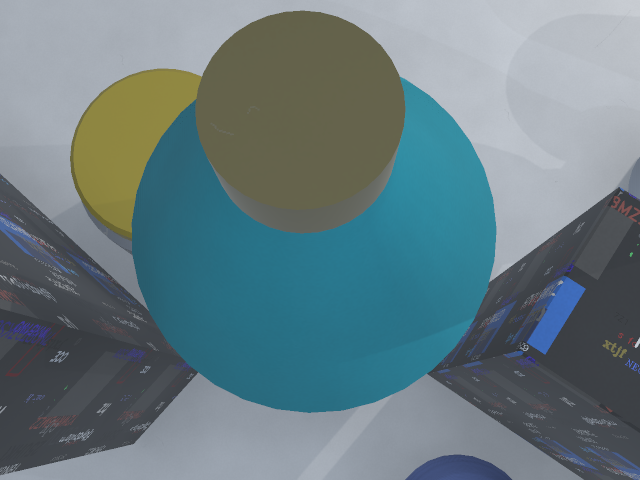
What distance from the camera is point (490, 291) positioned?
1.204 ft

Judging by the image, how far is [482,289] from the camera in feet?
0.598

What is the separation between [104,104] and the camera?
12.94 inches

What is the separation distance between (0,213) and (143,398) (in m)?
0.104

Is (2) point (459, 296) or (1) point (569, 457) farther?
(1) point (569, 457)

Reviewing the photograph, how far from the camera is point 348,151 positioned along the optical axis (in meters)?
0.110

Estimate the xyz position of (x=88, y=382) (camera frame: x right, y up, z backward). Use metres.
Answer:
(-0.074, -0.045, -0.249)

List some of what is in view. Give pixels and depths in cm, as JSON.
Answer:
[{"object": "bottle", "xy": [312, 221], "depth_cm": 11.6}]

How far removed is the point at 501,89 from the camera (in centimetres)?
44.0

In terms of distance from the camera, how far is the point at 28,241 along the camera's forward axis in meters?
0.279

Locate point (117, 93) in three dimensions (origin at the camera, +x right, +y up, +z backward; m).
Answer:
(-0.085, 0.062, -0.329)

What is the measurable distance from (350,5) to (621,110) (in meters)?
0.164

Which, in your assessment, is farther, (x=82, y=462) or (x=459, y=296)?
(x=82, y=462)

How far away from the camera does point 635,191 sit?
1.355 ft

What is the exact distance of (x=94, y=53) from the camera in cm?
44.9

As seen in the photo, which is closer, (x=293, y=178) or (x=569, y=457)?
(x=293, y=178)

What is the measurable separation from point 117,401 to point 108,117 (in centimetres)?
11.7

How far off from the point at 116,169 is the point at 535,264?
171 mm
